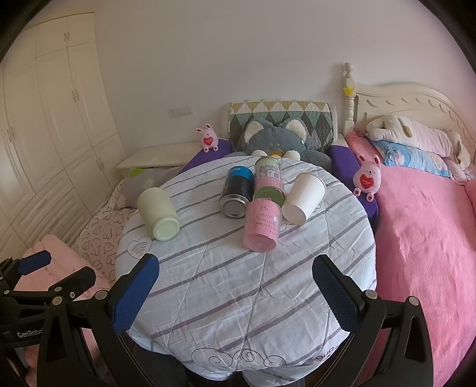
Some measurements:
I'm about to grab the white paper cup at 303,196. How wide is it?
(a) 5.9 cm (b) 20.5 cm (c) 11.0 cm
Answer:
a
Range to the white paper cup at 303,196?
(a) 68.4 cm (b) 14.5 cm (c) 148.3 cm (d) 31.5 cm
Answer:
d
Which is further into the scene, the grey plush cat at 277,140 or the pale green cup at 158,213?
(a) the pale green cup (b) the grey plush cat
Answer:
b
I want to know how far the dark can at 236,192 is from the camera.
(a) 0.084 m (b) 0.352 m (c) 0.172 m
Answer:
b
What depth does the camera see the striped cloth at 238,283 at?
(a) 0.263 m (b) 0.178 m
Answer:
a
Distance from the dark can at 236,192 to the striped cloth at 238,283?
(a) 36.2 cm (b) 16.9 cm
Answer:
b
